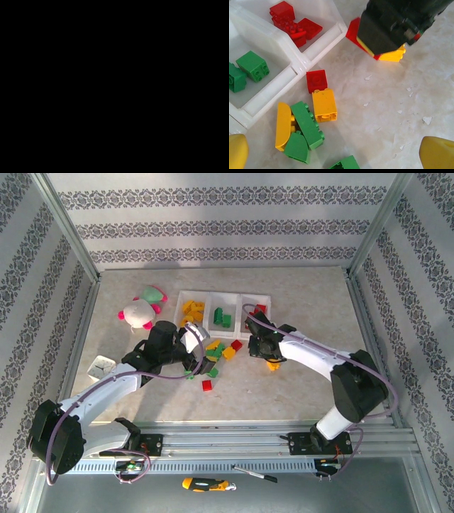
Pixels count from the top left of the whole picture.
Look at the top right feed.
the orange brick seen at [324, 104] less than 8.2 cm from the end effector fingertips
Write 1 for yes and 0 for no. 0
